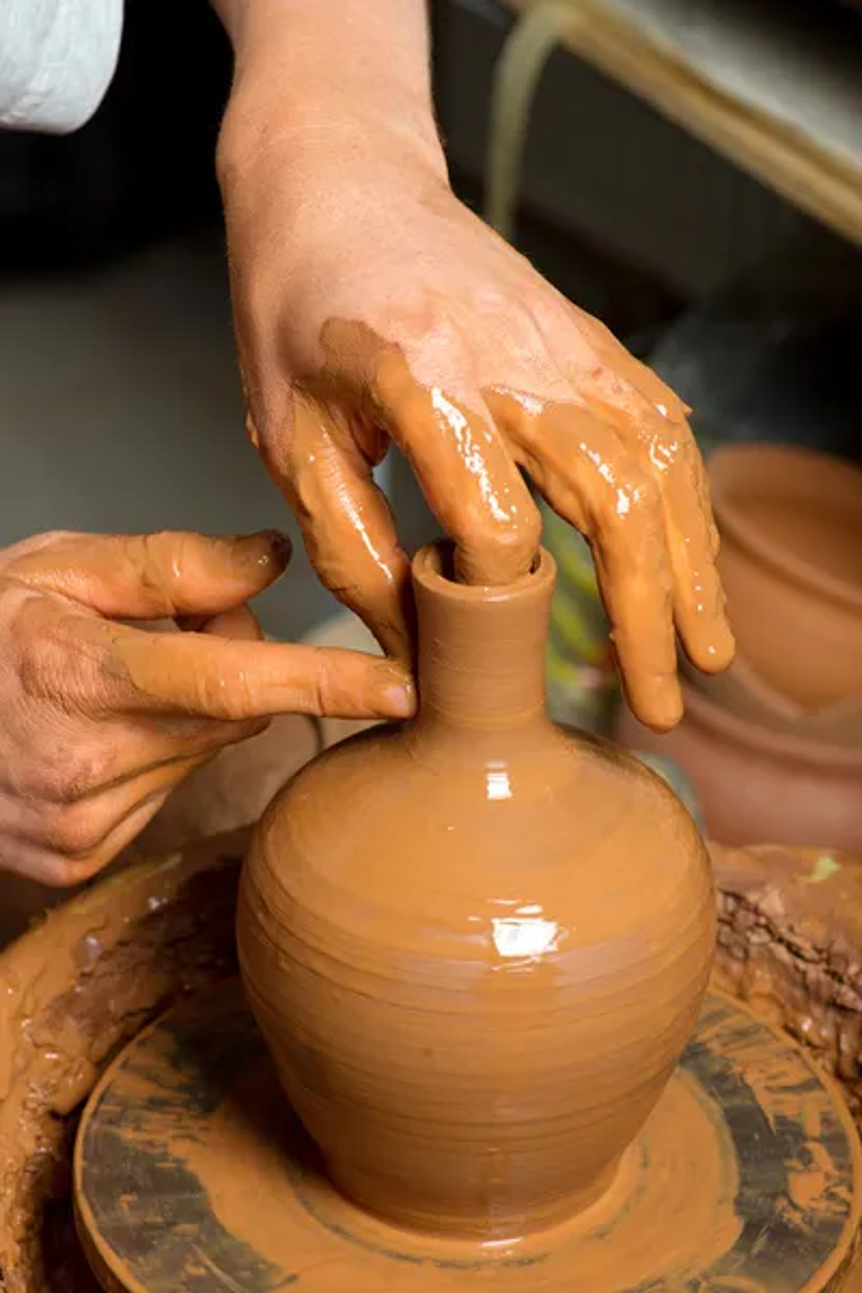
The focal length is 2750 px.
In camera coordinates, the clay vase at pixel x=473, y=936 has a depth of 71.7 centimeters.
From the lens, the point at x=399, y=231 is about 74.9 centimeters away.
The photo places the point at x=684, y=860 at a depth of 74.8 centimeters.
